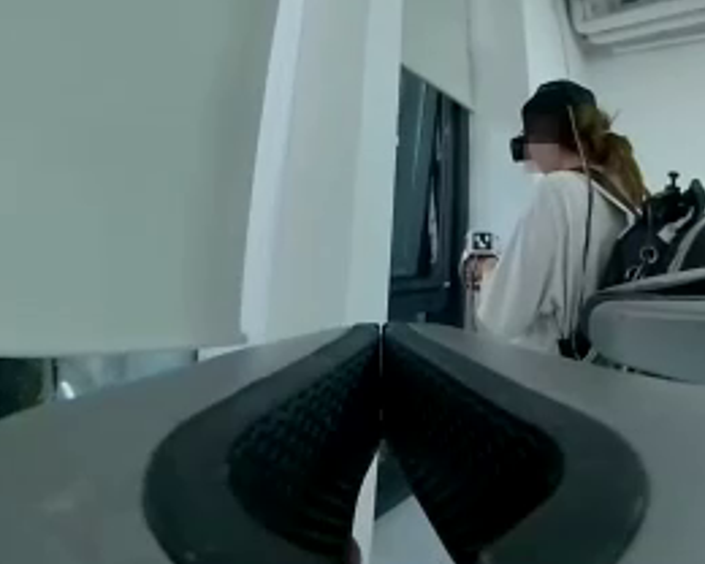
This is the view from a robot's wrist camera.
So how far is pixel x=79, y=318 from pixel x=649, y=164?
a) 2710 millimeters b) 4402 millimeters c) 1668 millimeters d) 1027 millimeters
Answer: a
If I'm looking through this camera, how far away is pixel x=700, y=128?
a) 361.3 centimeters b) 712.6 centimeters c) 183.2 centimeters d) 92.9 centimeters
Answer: c
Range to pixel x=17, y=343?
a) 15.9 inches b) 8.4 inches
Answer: a
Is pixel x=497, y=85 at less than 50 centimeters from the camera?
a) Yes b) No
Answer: b
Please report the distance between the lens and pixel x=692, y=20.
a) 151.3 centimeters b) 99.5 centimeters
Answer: a
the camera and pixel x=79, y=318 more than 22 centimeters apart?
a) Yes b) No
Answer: a
